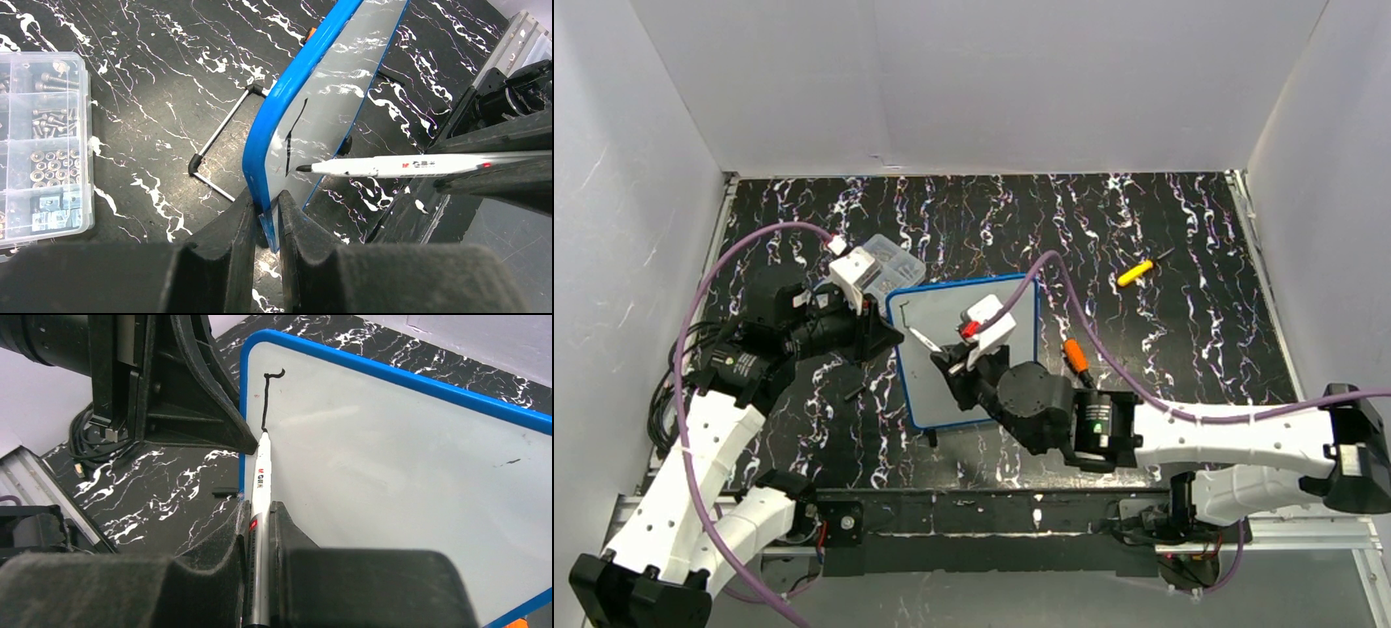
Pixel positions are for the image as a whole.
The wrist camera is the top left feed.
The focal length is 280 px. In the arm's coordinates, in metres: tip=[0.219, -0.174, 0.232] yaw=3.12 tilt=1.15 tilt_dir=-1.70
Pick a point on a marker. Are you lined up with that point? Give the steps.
Marker: pixel (417, 165)
Spot straight below the gripper: (265, 192)
Offset right in the image ~ 0.058 m
Offset up in the image ~ 0.008 m
Image right, in the arm's axes = (cos(yaw), sin(yaw)) = (cos(3.12), sin(3.12)) = (-1.000, 0.022)
Image up, in the arm's axes = (-sin(yaw), cos(yaw)) = (-0.022, -1.000)
Move = offset right * image right + offset up * image up = 0.058 * (-1.000, 0.022) + 0.008 * (-0.022, -1.000) = (-0.058, -0.007) m
New position = tip + move = (0.219, -0.174) + (-0.058, -0.007) = (0.161, -0.181) m
Distance to move = sqrt((-0.058)**2 + (-0.007)**2) = 0.058 m
Lined up (within 0.02 m)? 0.058 >= 0.02, so no
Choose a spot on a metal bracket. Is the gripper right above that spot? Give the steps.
Metal bracket: pixel (224, 123)
Spot straight below the gripper: (265, 192)
Offset right in the image ~ -0.007 m
Offset up in the image ~ 0.124 m
Image right, in the arm's axes = (cos(yaw), sin(yaw)) = (cos(3.12), sin(3.12)) = (-1.000, 0.022)
Image up, in the arm's axes = (-sin(yaw), cos(yaw)) = (-0.022, -1.000)
Move = offset right * image right + offset up * image up = -0.007 * (-1.000, 0.022) + 0.124 * (-0.022, -1.000) = (0.004, -0.124) m
New position = tip + move = (0.219, -0.174) + (0.004, -0.124) = (0.223, -0.298) m
Distance to move = sqrt(0.004**2 + (-0.124)**2) = 0.124 m
Lined up (within 0.02 m)? 0.124 >= 0.02, so no
